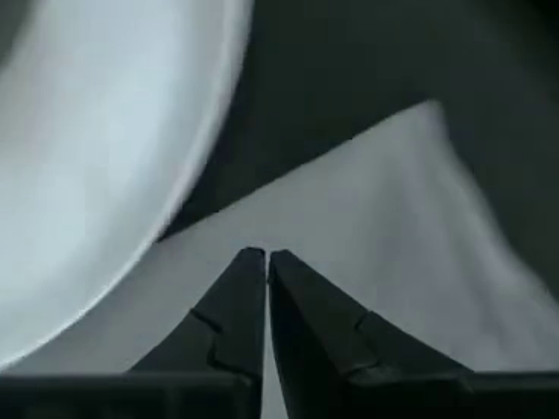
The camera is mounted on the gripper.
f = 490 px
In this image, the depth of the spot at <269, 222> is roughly 0.164 m.
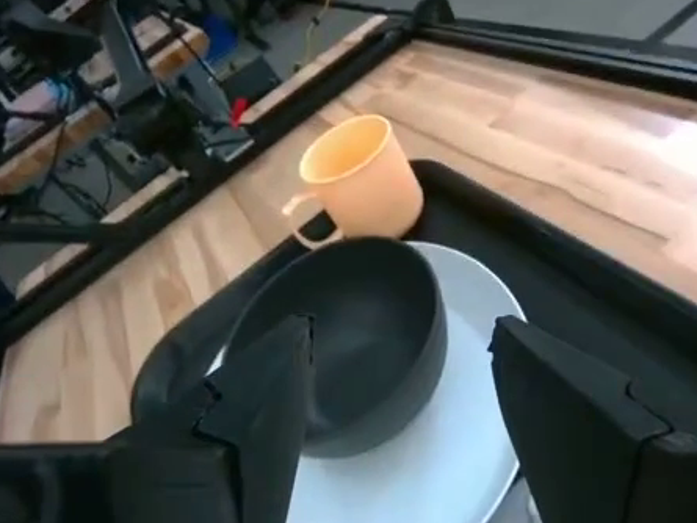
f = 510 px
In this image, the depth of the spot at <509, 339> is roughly 0.096 m.
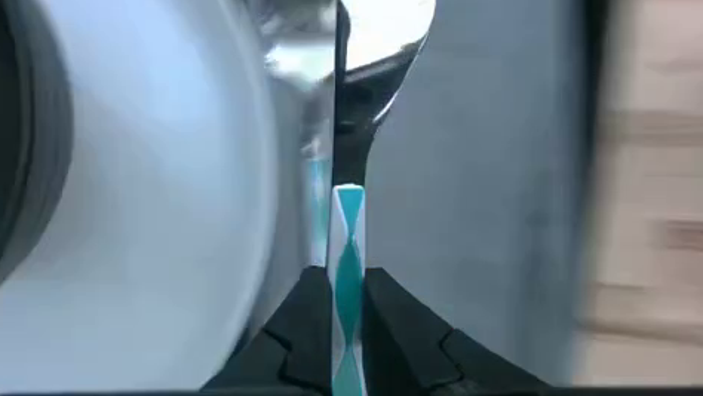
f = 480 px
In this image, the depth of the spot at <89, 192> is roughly 0.192 m.
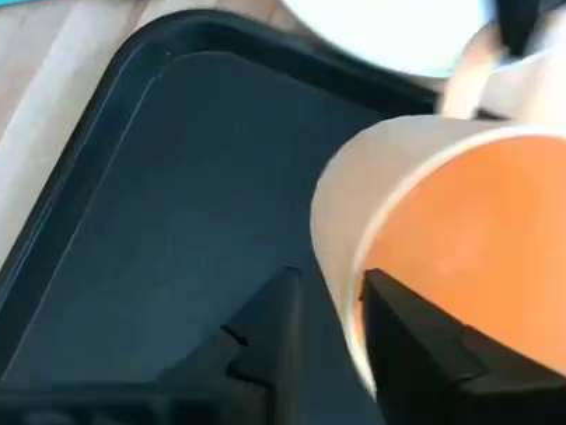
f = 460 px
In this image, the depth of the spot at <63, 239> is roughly 0.288 m.
